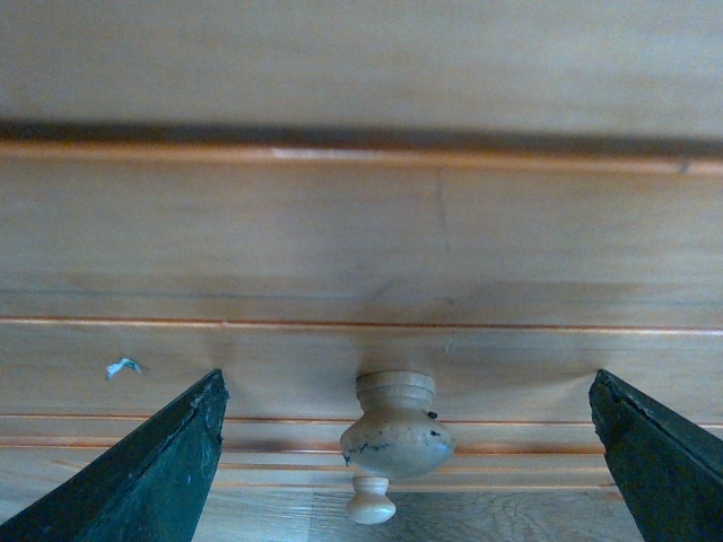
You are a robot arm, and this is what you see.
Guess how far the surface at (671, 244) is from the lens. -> Estimated at 0.060 m.
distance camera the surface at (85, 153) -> 0.053 m.
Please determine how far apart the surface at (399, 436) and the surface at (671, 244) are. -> About 0.056 m, straight-line.
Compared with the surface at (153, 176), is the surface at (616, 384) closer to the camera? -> nope
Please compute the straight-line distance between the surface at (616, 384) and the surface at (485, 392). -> I get 0.028 m.
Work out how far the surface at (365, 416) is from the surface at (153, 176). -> Close to 0.062 m.
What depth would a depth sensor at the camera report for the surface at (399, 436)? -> The depth is 0.087 m.
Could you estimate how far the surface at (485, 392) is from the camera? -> Looks like 0.106 m.
